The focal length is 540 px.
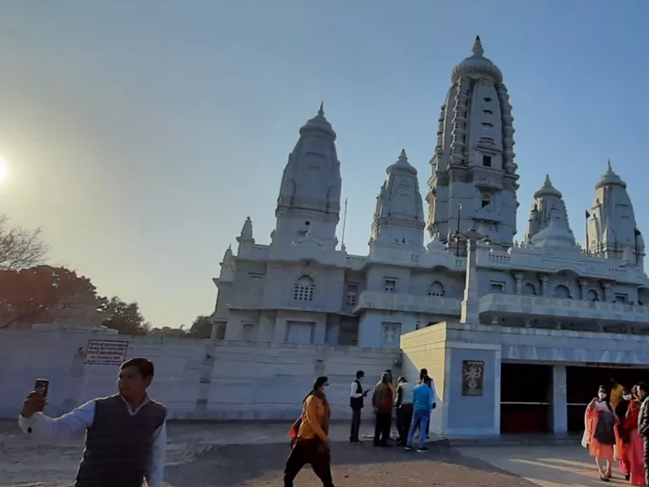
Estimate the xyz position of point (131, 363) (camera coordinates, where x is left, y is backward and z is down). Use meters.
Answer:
(1.17, -3.85, 0.76)

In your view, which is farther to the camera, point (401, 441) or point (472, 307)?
point (472, 307)

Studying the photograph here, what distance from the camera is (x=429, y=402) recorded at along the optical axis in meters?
11.8

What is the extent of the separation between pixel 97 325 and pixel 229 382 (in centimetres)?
679

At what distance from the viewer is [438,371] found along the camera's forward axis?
15.3m

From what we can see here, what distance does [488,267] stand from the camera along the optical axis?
34920 millimetres

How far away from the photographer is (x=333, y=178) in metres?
39.9

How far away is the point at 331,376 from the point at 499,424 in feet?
26.5

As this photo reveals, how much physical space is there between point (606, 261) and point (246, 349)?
27.1 meters

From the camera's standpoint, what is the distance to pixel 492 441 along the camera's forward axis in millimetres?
13733

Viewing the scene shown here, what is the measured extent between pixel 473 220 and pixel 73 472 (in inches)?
1546

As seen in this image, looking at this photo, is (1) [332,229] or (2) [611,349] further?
(1) [332,229]

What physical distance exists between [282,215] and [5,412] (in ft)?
69.0

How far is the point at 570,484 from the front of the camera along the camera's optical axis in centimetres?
790

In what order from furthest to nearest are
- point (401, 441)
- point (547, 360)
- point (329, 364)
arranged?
point (329, 364)
point (547, 360)
point (401, 441)

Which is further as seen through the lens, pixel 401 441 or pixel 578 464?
pixel 401 441

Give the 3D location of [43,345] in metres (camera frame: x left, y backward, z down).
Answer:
(9.15, -21.35, 3.47)

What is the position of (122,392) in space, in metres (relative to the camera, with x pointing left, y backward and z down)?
(1.21, -3.85, 0.94)

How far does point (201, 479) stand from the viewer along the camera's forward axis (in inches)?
358

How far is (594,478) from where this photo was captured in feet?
27.3

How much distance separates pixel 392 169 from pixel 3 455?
35776 millimetres

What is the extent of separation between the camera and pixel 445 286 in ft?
116

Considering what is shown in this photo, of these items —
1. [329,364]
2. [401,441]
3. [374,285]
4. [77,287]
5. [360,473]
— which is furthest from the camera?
[77,287]
